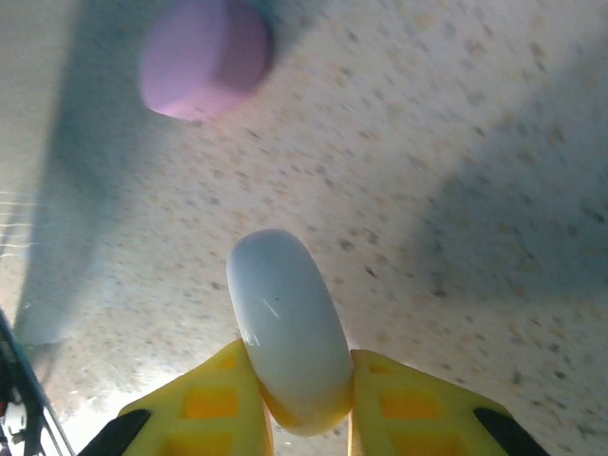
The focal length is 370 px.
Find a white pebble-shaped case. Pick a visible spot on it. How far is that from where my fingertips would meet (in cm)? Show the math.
Where the fingertips would meet: pixel (310, 369), depth ≈ 9.3 cm
White pebble-shaped case: pixel (285, 313), depth ≈ 7.3 cm
Forward = object depth - fingertip depth = 7.3 - 9.3 = -2.0 cm
Right of the fingertips ≈ -0.5 cm
Down from the fingertips ≈ -1.9 cm
Distance = √(forward² + right² + down²) = √((-2.0)² + (-0.5)² + (-1.9)²) = 2.8 cm
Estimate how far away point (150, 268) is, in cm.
19.9
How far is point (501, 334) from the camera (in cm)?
8.9
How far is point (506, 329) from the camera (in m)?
0.088
